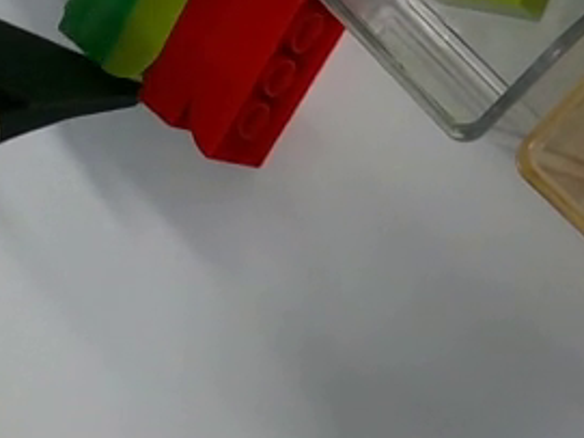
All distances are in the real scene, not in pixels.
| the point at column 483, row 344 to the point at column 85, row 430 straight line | 6.7 inches |
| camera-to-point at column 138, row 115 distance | 13.1 inches |
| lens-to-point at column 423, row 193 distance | 10.8 inches |
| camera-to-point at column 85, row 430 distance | 13.4 inches |
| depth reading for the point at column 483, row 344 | 10.3 inches |
